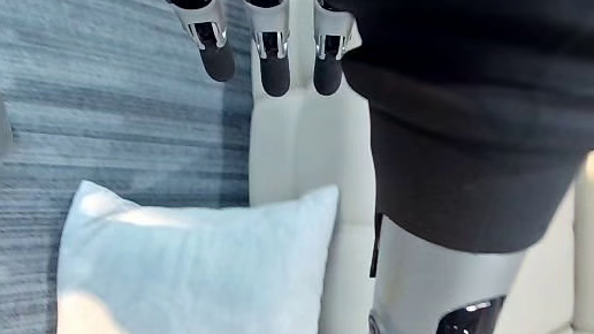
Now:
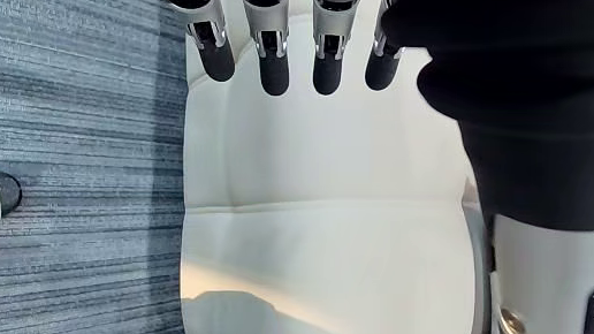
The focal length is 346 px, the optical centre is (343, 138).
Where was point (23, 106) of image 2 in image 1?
[116, 119]
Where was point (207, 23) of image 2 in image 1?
on the gripper
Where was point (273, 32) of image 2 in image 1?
on the gripper
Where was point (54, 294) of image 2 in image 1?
hidden
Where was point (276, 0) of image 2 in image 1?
on the gripper
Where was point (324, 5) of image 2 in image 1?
on the gripper
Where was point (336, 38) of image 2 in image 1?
on the gripper
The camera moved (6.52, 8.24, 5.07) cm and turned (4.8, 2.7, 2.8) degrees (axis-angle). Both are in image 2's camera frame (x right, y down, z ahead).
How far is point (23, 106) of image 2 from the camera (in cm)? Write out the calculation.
Same point in image 1: (116, 119)
Lens distortion: small
With the camera's turn undone = (116, 119) rotated by (-4.8, -2.7, -2.8) degrees = (92, 160)
Parallax in x = 92 - 23 = 69 px
Pixels from centre = 92 - 343 = -251 px
Depth = (focal length * move right - pixels from centre * move ahead) / parallax = (346 * 6.52 - (-251) * 5.07) / 69 = (2255.92 - (-1272.57)) / 69 = 3528.49 / 69 = 51.1 cm
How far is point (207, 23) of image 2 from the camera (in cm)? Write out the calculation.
Same point in image 1: it moves with the camera, so can't triangulate
Depth: about 13.2 cm
